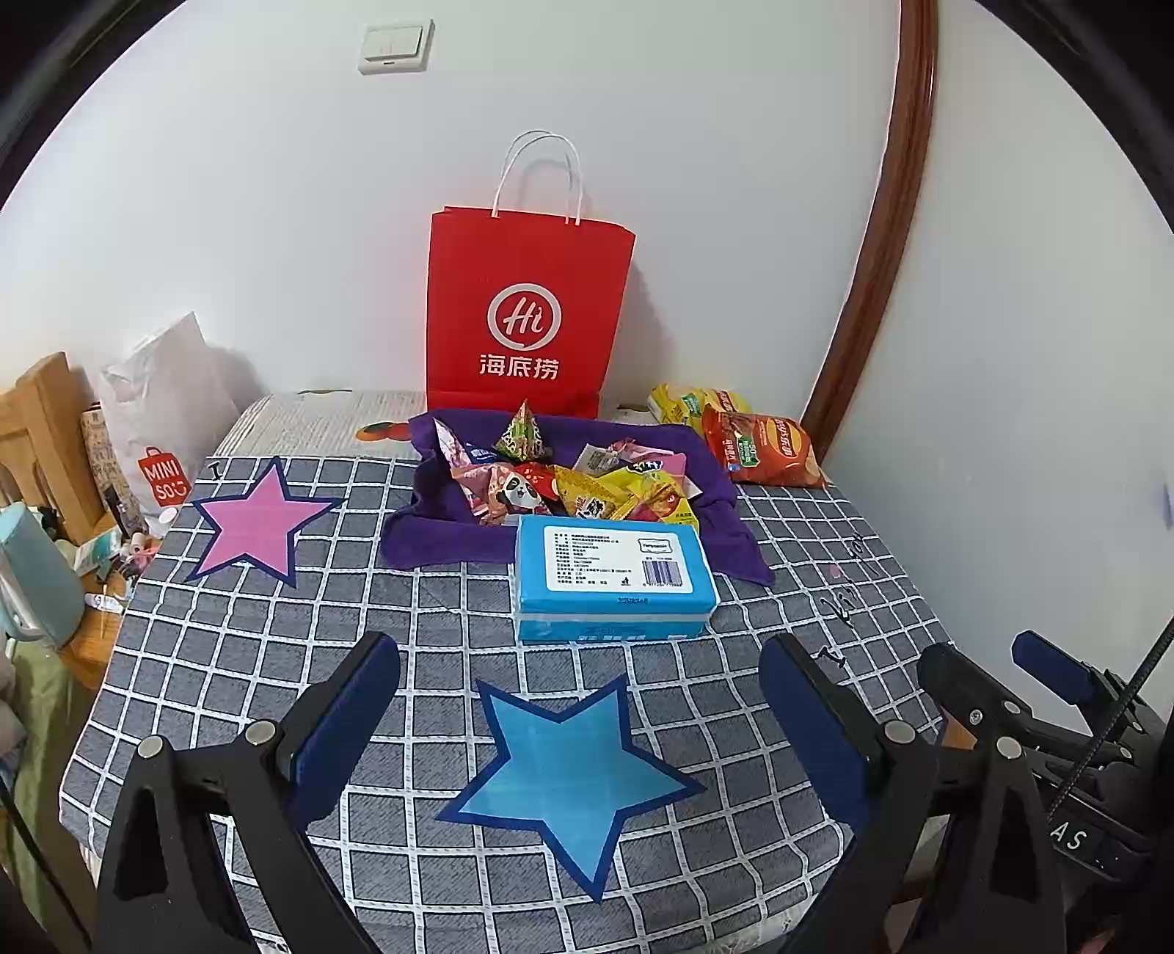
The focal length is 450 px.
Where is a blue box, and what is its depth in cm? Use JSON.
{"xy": [588, 581], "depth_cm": 32.8}
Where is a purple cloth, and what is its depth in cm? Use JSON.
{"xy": [438, 528], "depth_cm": 37.3}
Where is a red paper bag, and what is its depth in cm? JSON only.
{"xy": [523, 289], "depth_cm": 45.4}
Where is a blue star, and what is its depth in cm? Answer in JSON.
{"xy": [569, 776], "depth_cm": 25.8}
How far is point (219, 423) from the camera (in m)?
0.477
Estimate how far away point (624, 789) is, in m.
0.256
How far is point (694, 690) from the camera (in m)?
0.334
